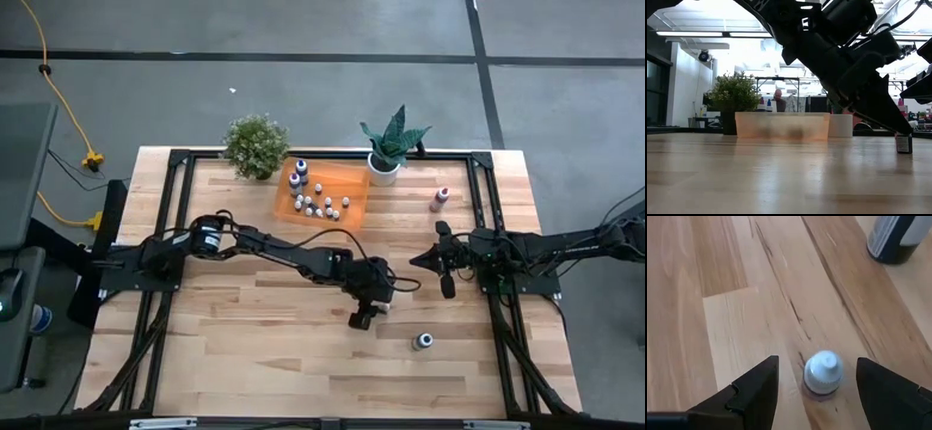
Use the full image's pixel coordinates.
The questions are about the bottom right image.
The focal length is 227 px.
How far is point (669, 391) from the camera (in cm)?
12.2
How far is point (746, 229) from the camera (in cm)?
17.5
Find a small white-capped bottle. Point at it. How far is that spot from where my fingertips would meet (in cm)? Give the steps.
Where the fingertips would meet: pixel (822, 368), depth ≈ 11.0 cm
Small white-capped bottle: pixel (822, 373), depth ≈ 8.7 cm
Forward = object depth − fingertip depth = 8.7 − 11.0 = -2.3 cm
Right of the fingertips ≈ -0.2 cm
Down from the fingertips ≈ -0.2 cm
Straight-line distance = √(forward² + right² + down²) = √((-2.3)² + (-0.2)² + (-0.2)²) = 2.3 cm
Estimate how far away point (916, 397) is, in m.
0.068
